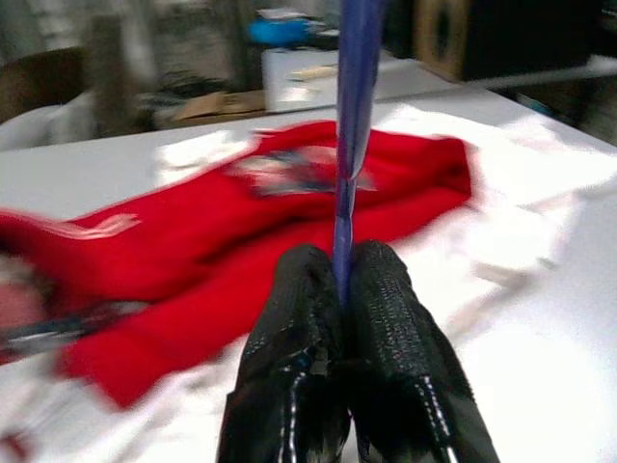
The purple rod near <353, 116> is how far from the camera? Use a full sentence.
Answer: The purple rod near <353, 116> is at a depth of 7.0 cm.
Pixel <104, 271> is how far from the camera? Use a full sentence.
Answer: Pixel <104, 271> is at a depth of 22.0 cm.
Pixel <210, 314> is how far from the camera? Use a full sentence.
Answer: Pixel <210, 314> is at a depth of 20.8 cm.
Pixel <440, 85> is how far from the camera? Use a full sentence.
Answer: Pixel <440, 85> is at a depth of 74.2 cm.
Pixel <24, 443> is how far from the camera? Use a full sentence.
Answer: Pixel <24, 443> is at a depth of 19.1 cm.
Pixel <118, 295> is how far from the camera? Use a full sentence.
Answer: Pixel <118, 295> is at a depth of 21.1 cm.
